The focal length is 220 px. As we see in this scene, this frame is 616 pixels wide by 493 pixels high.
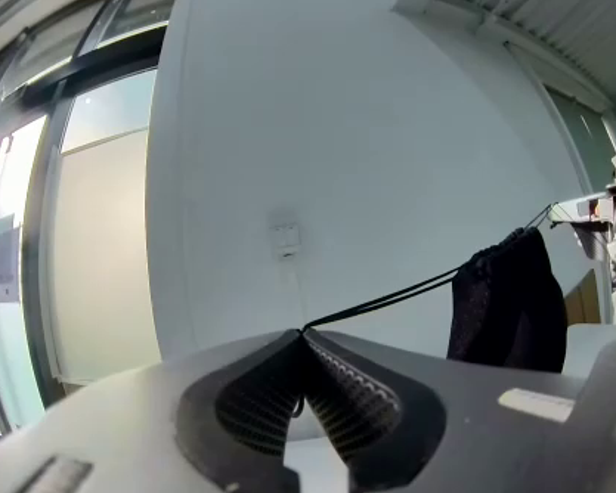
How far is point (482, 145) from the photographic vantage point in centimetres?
72.1

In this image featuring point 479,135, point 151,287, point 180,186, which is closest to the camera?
point 151,287

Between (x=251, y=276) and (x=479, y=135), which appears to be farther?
(x=479, y=135)

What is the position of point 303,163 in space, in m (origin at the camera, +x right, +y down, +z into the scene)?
(-0.012, -0.242, 0.615)

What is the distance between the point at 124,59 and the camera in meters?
0.860

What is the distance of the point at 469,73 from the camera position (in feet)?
2.589

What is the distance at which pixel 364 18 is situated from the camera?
74.3 cm

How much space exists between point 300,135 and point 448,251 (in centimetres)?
58.6

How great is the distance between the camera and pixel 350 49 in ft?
2.285

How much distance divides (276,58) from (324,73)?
190 millimetres

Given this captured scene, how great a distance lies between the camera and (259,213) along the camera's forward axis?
583 millimetres

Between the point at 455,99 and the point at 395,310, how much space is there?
2.962 ft

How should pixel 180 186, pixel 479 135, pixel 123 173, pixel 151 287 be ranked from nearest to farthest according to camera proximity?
pixel 151 287, pixel 180 186, pixel 479 135, pixel 123 173

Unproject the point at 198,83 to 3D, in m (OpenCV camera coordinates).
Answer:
(-0.381, -0.562, 0.599)

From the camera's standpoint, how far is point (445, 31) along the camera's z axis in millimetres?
830

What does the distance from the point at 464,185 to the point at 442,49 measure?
810 mm

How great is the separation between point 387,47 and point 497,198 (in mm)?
786

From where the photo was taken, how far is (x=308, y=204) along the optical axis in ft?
1.981

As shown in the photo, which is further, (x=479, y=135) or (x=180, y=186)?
(x=479, y=135)

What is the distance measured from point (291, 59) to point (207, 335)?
0.955 meters

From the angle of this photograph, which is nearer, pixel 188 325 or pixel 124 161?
pixel 188 325

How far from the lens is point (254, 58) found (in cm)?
63.9

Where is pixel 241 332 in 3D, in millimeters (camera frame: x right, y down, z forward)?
(-166, 222, 540)
